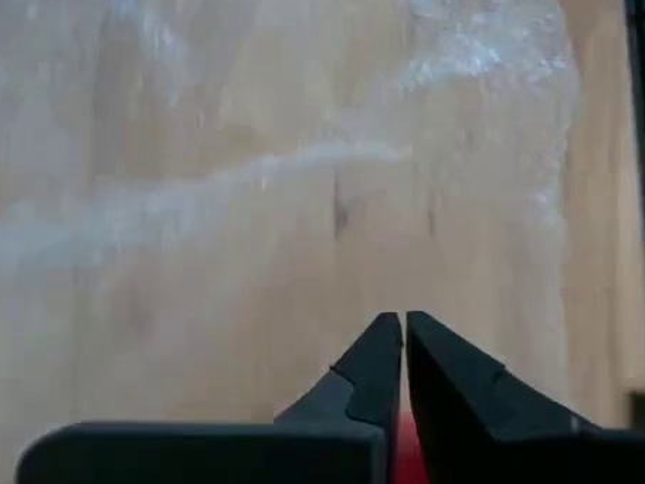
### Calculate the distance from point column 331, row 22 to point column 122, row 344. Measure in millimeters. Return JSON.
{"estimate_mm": 202}

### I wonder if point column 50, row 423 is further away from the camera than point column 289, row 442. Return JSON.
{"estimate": true}

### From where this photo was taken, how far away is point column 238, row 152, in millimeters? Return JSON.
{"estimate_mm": 242}

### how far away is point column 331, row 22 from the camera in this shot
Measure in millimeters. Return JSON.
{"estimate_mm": 256}

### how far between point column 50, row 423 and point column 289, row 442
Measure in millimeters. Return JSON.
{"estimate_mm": 233}

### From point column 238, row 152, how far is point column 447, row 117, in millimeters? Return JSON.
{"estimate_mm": 116}

